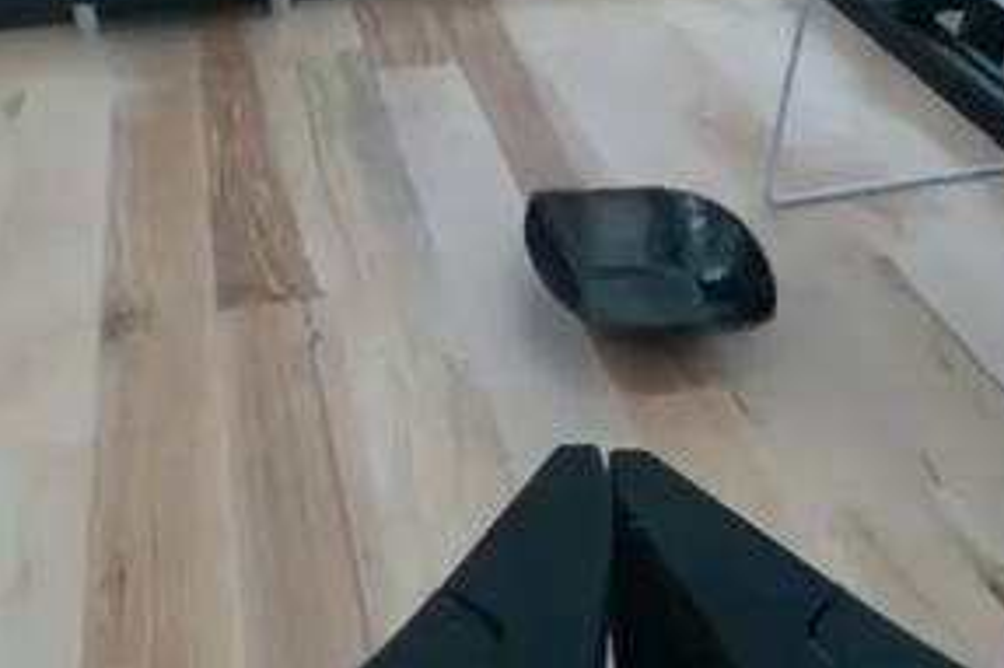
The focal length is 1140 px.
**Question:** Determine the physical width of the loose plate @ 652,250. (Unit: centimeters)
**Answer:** 8.6 centimetres

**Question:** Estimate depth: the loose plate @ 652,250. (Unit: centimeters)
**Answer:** 41.3 centimetres

